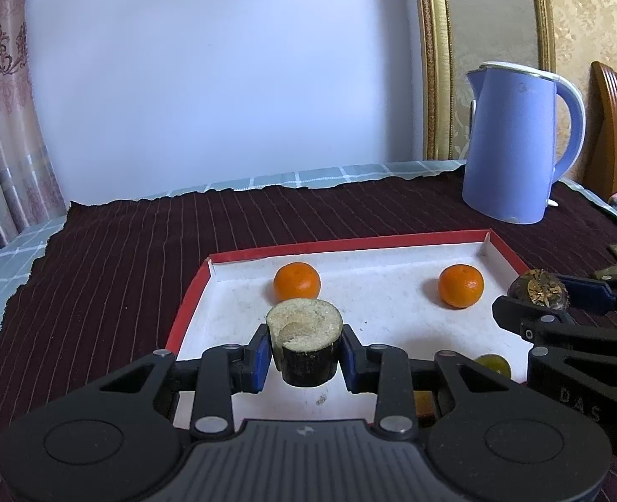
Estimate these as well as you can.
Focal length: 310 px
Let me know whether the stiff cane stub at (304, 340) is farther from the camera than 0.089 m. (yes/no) Yes.
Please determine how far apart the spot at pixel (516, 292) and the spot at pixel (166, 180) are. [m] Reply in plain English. About 0.949 m.
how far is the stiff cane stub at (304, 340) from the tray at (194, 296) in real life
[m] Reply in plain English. Estimated: 0.181 m.
